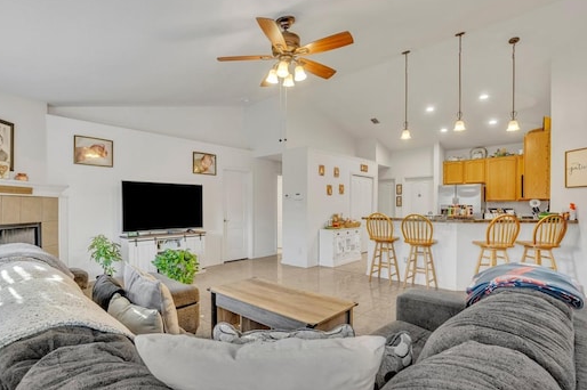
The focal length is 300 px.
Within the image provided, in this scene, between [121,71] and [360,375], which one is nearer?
[360,375]

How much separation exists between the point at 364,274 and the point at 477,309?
165 inches

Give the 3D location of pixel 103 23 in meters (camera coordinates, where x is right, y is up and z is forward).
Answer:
(-1.57, 1.41, 2.43)

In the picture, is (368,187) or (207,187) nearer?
(207,187)

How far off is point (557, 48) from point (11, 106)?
7.27 metres

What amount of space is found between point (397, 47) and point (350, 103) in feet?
7.47

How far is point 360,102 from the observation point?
652 cm

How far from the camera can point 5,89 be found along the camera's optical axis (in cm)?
339

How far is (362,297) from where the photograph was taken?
3875 mm

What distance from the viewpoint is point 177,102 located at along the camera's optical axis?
5.23 metres

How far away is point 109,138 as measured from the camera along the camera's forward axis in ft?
15.3

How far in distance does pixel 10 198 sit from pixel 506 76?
23.9 ft

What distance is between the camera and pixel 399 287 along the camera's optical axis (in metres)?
4.28

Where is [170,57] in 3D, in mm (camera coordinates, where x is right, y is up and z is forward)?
(-1383, 1533, 3341)

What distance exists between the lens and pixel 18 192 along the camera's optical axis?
3406 mm

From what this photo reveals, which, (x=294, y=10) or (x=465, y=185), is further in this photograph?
(x=465, y=185)

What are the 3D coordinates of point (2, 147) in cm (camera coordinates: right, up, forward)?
(-354, 57, 347)

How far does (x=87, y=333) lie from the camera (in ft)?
2.82

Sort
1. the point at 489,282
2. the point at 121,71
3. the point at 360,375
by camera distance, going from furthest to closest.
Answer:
1. the point at 121,71
2. the point at 489,282
3. the point at 360,375

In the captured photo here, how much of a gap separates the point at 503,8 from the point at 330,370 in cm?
455

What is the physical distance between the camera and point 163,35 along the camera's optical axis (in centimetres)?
284

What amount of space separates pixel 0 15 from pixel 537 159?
7.38 m

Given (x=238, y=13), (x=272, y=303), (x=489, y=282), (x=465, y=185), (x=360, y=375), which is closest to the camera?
(x=360, y=375)
